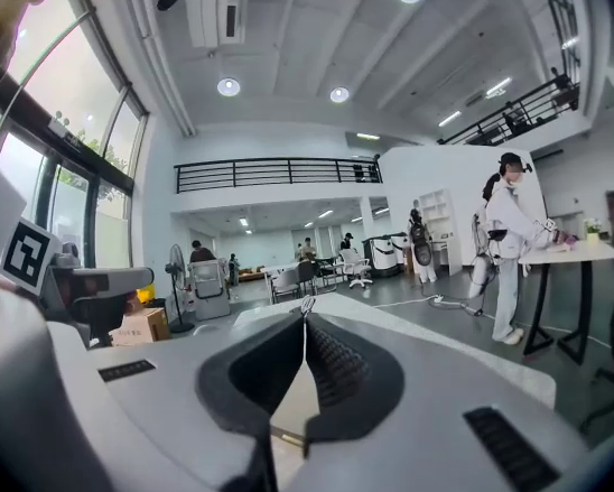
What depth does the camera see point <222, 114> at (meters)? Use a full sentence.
The estimated depth of point <222, 114> from the camera is 3.84 metres.

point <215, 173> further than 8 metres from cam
No.

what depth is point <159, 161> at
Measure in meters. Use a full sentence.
In this image, the depth of point <159, 161> is roughly 2.78 metres.

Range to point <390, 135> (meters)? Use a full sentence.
Relative to the camera, point <390, 135> sits at a depth of 5.28 metres.

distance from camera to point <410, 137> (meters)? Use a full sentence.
The depth of point <410, 137> is 5.53 metres.

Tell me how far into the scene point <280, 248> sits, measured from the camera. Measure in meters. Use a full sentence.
The photo places point <280, 248> at a depth of 7.06 metres.

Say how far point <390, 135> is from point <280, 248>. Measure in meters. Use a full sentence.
The 3D distance between point <390, 135> and point <280, 248> comes to 6.36 metres.

